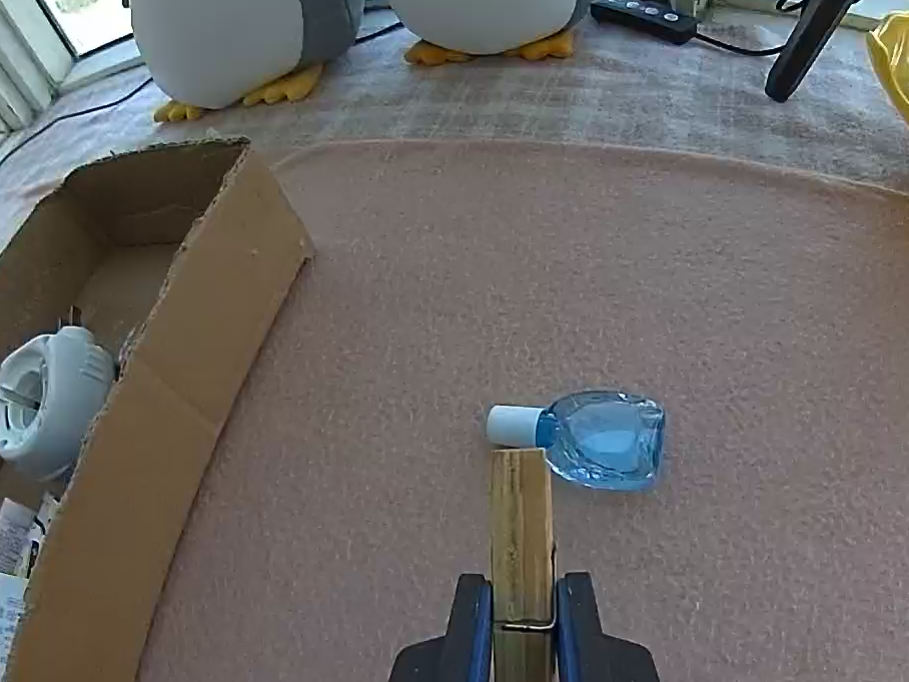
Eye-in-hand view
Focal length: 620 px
1. Pulling the black remote toward the side edge of the photo it's farthest from: right or left? Return JSON.
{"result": "left"}
2. Suppose a fan blew on the black remote from the side that faces away from the centre of the picture. Which way would it get pushed, left or right? Return JSON.
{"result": "left"}
3. Is the cardboard box seen at (182, 249) closest to the left or right edge of the photo? Return JSON.
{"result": "left"}
